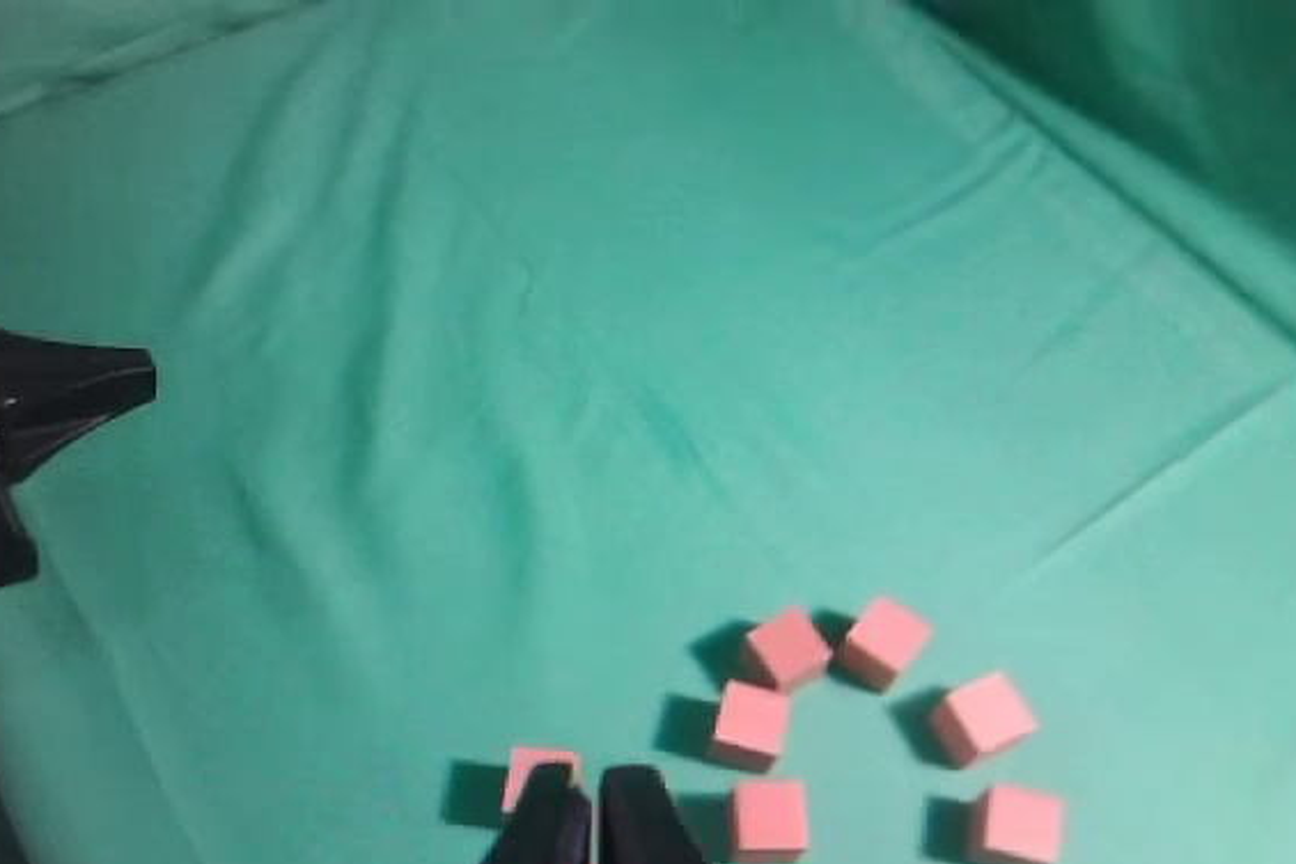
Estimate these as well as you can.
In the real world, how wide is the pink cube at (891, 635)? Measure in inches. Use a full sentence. The true width of the pink cube at (891, 635) is 1.2 inches.
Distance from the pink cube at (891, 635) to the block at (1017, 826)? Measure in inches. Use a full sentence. The distance of the block at (1017, 826) from the pink cube at (891, 635) is about 3.9 inches.
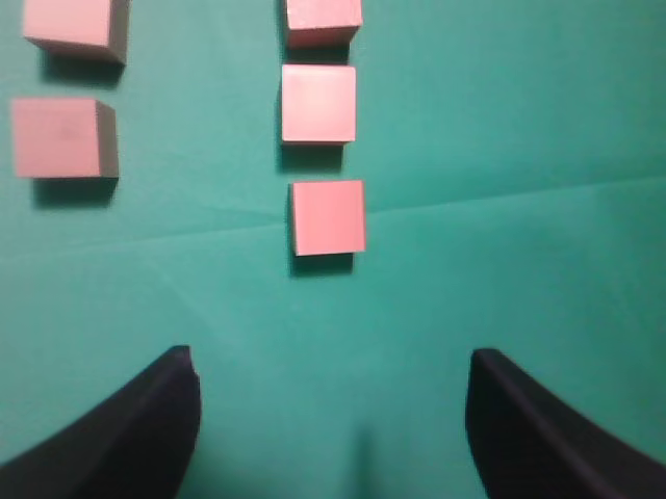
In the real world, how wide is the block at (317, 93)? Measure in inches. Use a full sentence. The true width of the block at (317, 93) is 1.2 inches.
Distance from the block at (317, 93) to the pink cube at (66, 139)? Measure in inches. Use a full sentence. The distance of the pink cube at (66, 139) from the block at (317, 93) is about 3.8 inches.
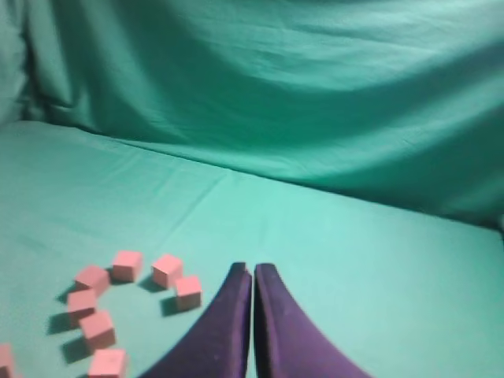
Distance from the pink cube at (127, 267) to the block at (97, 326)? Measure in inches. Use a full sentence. The distance of the block at (97, 326) from the pink cube at (127, 267) is about 3.9 inches.
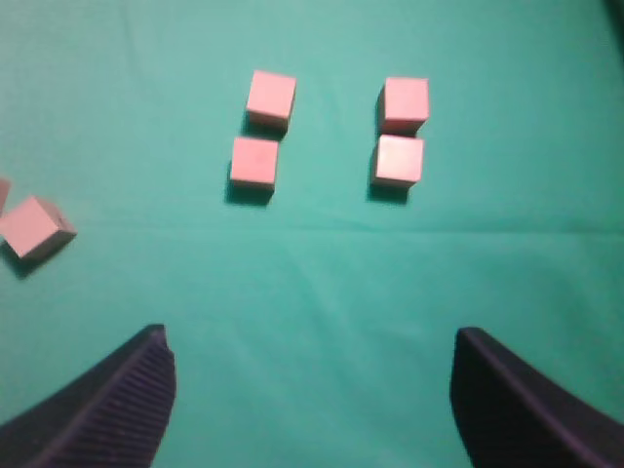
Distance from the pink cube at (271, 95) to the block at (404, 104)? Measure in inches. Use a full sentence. The distance of the block at (404, 104) from the pink cube at (271, 95) is about 3.8 inches.
